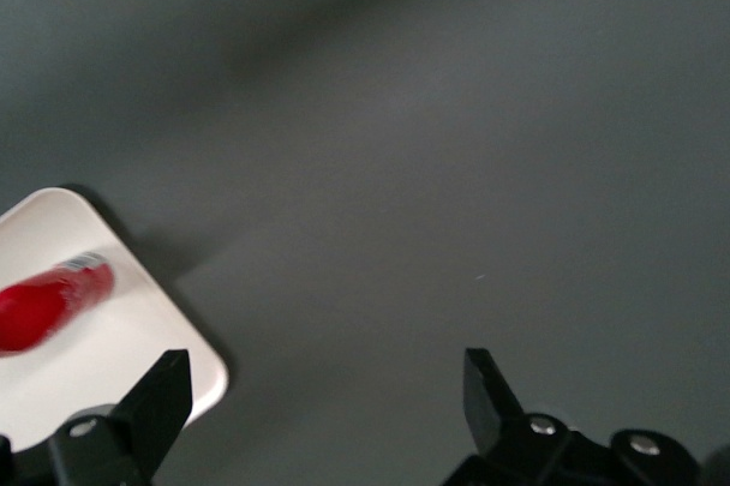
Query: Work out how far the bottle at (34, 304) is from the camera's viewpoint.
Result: 34cm
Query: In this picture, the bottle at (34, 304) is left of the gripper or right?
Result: left
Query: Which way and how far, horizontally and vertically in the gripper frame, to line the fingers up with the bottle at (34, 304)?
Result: left: 22cm, down: 5cm
